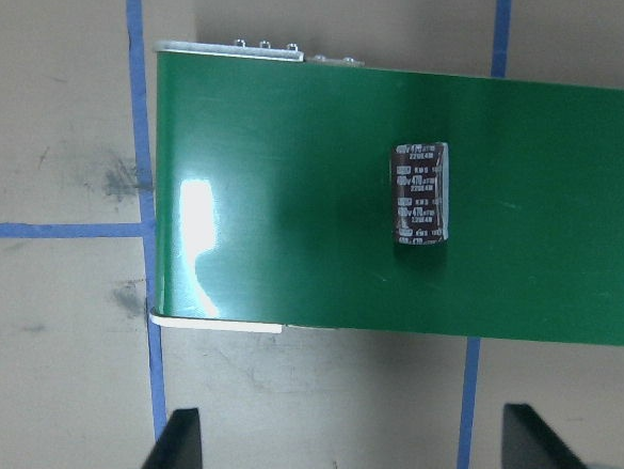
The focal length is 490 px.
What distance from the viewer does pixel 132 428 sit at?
38.9 centimetres

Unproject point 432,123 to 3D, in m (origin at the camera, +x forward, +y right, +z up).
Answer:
(0.276, 0.067, 0.062)

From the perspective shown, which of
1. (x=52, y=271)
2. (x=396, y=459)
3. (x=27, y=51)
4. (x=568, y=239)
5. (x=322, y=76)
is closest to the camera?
(x=322, y=76)

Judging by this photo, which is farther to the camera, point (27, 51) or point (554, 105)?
point (27, 51)

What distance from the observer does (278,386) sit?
0.382 meters

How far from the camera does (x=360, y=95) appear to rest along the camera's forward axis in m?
0.271

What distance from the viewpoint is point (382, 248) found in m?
0.288

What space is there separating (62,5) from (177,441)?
31.3 centimetres

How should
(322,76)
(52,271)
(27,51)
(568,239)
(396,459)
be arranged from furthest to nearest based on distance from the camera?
1. (396,459)
2. (52,271)
3. (27,51)
4. (568,239)
5. (322,76)

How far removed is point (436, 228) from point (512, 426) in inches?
5.73

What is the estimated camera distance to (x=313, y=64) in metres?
0.267

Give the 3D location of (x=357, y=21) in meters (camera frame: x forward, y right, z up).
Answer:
(0.328, 0.030, 0.141)

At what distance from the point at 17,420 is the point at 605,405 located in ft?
1.522

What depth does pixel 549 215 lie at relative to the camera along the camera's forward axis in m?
0.288

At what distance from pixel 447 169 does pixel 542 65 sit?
0.128 metres

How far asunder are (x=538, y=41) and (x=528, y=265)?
0.154m

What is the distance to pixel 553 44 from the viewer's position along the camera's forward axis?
0.331 meters

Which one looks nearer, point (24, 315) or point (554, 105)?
point (554, 105)

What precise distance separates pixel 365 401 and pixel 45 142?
0.990 ft

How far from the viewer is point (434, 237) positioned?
0.894ft

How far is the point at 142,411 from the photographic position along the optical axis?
38.5cm

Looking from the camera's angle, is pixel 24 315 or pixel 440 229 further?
pixel 24 315

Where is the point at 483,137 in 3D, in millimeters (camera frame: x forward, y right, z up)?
(279, 97, 55)
